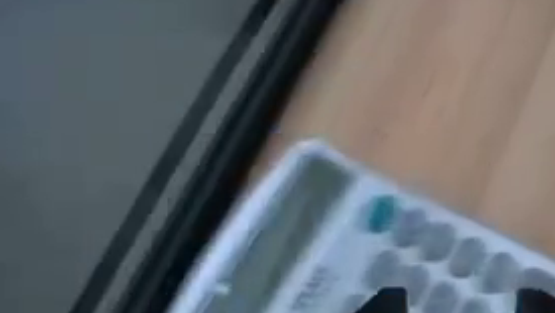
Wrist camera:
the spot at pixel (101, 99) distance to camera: 2.08 m
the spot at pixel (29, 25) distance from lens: 2.53 m
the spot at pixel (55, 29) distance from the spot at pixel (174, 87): 0.70 m
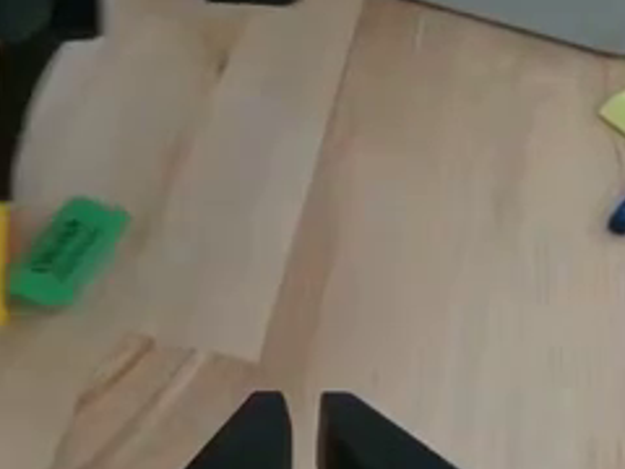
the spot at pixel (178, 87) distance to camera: 0.33 m
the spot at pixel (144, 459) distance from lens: 0.22 m
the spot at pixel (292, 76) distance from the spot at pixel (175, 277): 0.12 m
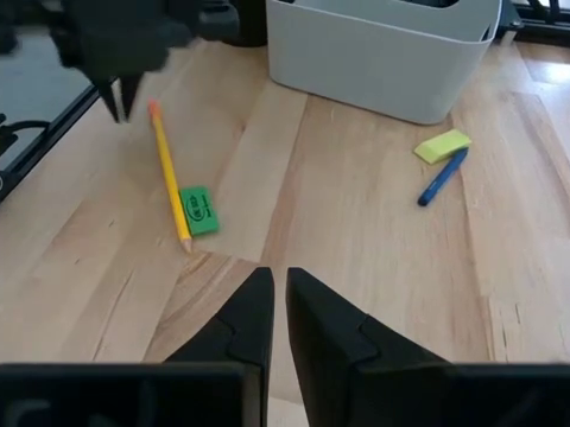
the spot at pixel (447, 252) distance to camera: 0.27 m
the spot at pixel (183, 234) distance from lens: 0.25 m
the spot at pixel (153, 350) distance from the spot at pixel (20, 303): 0.09 m
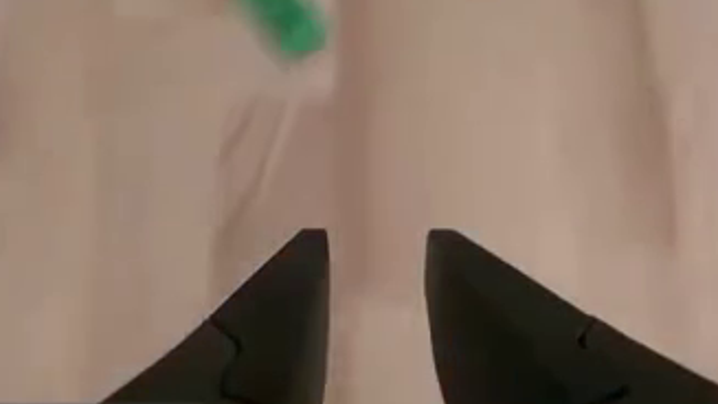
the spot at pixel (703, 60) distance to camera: 0.31 m
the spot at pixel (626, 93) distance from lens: 0.30 m
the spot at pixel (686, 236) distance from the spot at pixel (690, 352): 0.05 m
